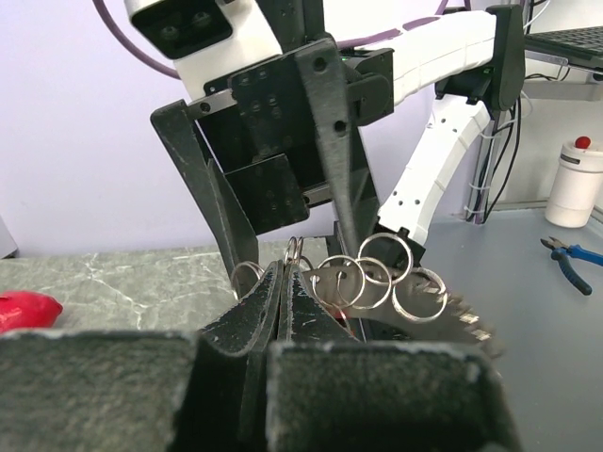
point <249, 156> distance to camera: 22.6 centimetres
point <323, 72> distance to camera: 18.2 centimetres
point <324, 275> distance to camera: 16.9 centimetres
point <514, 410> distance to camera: 41.8 centimetres
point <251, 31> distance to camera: 19.8 centimetres
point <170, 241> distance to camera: 82.6 centimetres
